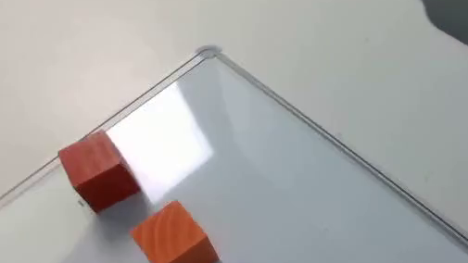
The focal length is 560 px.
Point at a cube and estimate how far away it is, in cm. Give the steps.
Location: (171, 240)
Opposite edges: (152, 262), (199, 227)
Size in pixels = sqrt((199 - 152)^2 + (262 - 227)^2) = 59 px
Physical size ≈ 4.7 cm
Depth = focal length * physical size / size in pixels = 560 * 4.7 / 59 = 44.6 cm
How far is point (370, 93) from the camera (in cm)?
61.6
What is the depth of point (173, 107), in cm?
62.6
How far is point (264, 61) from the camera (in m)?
0.658
